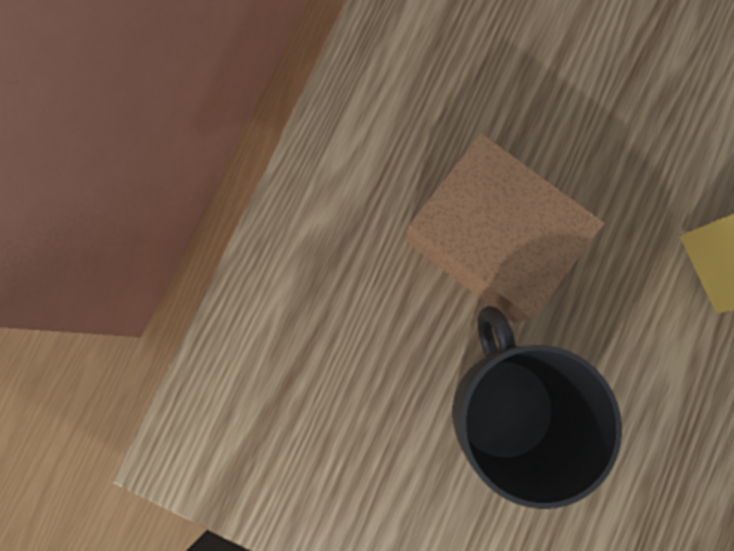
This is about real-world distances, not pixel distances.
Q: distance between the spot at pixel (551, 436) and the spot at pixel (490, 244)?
14 centimetres
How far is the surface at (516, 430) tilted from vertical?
90°
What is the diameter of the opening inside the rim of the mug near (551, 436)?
8 centimetres
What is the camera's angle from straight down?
7°
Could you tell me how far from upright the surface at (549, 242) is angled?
90°
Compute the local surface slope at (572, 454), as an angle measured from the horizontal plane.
86°
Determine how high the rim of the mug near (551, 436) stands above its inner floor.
10 centimetres
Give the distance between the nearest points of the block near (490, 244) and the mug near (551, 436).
1 centimetre
